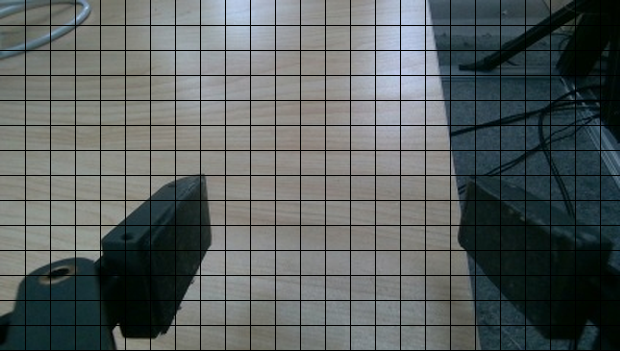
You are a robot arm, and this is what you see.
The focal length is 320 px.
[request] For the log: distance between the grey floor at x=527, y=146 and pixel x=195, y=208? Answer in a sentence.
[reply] From the grey floor at x=527, y=146 to pixel x=195, y=208 it is 123.1cm.
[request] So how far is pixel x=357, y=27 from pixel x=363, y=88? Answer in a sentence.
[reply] A string stretched from pixel x=357, y=27 to pixel x=363, y=88 would measure 7.9cm.
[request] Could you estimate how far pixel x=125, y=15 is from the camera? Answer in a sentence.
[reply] The camera sees pixel x=125, y=15 at a depth of 31.4cm.
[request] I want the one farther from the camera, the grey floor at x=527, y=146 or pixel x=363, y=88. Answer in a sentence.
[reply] Given the grey floor at x=527, y=146 and pixel x=363, y=88, the farther one from the lens is the grey floor at x=527, y=146.
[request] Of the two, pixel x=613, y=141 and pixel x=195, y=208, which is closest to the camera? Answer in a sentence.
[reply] Measured from the camera, the closer of pixel x=613, y=141 and pixel x=195, y=208 is pixel x=195, y=208.
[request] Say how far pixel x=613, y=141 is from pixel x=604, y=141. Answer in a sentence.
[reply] The segment joining pixel x=613, y=141 and pixel x=604, y=141 has a length of 2.2cm.
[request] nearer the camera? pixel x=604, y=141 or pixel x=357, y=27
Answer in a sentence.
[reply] Of pixel x=604, y=141 and pixel x=357, y=27, the lower depth value goes to pixel x=357, y=27.
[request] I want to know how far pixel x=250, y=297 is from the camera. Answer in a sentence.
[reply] Seen from the camera, pixel x=250, y=297 lies at a depth of 11.8cm.
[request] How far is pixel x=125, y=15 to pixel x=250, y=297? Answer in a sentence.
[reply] The Euclidean distance from pixel x=125, y=15 to pixel x=250, y=297 measures 32.7cm.
